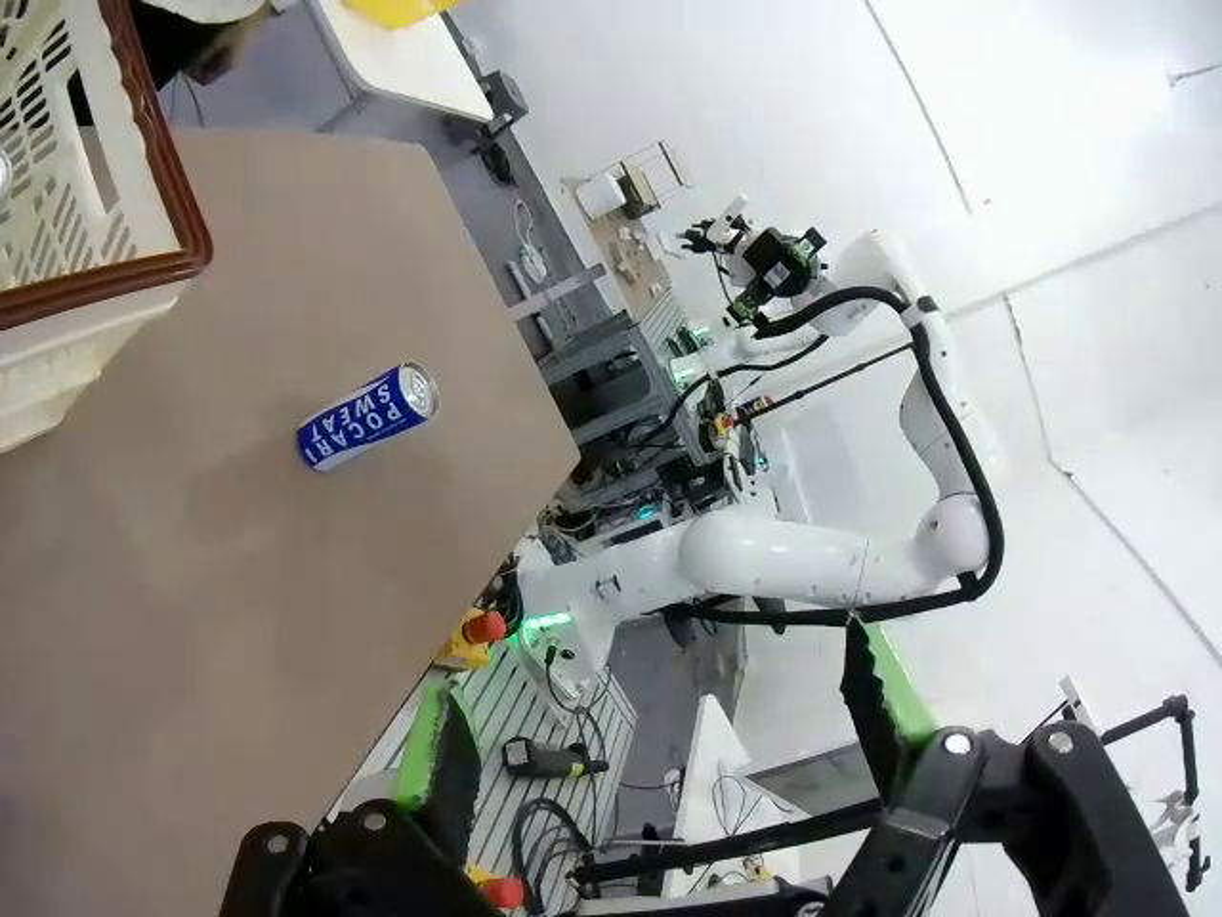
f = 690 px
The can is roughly 4.8 cm across.
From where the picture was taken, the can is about 54.5 cm away.
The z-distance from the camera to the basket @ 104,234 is 29.2 cm.
